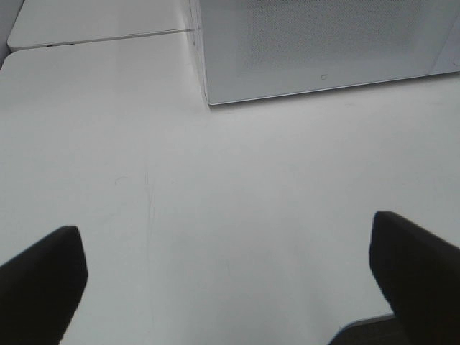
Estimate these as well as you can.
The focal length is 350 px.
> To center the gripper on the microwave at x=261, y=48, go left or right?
Should be right.
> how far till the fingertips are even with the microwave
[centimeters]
Approx. 39.6 cm.
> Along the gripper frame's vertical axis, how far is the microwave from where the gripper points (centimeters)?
I'd say 3.9 cm up.
